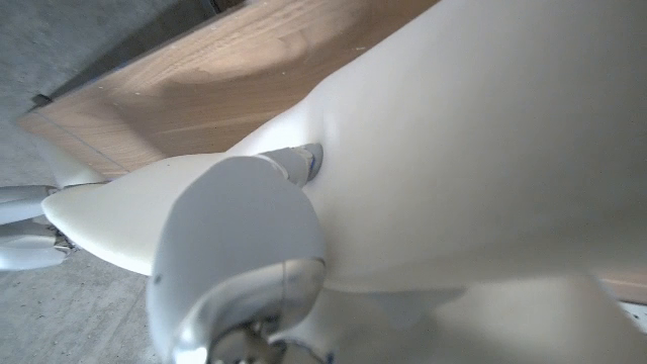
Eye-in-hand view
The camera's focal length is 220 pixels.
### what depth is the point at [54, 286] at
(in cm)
70.1 cm.

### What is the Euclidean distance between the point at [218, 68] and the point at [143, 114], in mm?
234 mm.

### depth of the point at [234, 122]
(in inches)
14.0 in.

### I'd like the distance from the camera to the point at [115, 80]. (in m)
0.353 m.

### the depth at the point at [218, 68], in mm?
279 mm.

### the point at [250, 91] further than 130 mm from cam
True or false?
True.

